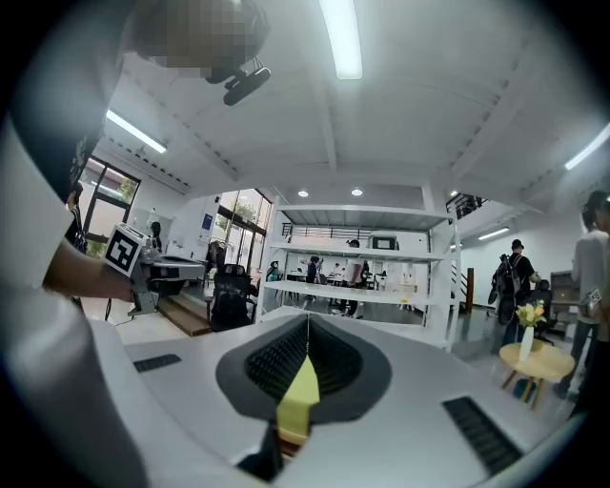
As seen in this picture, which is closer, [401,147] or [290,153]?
[401,147]

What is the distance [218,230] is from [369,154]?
4994 mm

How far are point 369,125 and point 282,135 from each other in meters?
1.119

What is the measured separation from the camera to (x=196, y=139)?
1594 millimetres

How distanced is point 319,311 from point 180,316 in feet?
9.289

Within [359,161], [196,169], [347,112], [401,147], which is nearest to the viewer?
[347,112]

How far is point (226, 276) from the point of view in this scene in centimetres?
183.8

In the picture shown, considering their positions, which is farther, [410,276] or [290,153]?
[410,276]

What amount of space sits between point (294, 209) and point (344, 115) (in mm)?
1233

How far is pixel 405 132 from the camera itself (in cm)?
129.6

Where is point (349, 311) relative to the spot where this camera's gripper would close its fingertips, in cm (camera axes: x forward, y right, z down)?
(253.0, 82.7, 127.3)

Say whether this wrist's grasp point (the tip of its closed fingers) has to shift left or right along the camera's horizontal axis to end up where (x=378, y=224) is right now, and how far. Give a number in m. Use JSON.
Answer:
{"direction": "right", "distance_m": 0.899}

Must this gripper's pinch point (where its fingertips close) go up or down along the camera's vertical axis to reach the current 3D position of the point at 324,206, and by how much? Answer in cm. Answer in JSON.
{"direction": "up", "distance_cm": 43.6}

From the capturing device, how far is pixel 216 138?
1684 mm

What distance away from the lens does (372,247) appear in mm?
1416

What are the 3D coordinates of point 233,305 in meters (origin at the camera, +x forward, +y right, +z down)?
(1.809, -1.034, 0.864)

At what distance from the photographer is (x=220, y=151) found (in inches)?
76.71

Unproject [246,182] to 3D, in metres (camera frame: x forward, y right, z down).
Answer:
(2.582, -1.202, -1.207)

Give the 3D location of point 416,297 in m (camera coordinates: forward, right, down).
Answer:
(1.138, 1.043, 0.515)

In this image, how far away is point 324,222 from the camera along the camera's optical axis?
6.327 feet

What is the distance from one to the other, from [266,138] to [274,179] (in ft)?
2.408

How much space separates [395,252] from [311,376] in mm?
1150

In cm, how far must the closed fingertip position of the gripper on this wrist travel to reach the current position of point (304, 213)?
165.4

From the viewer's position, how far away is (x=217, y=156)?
2052 mm

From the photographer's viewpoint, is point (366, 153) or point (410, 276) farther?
point (410, 276)

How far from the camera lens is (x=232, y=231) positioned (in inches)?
207.00

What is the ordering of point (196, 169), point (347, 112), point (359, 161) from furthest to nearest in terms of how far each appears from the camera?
point (196, 169)
point (359, 161)
point (347, 112)
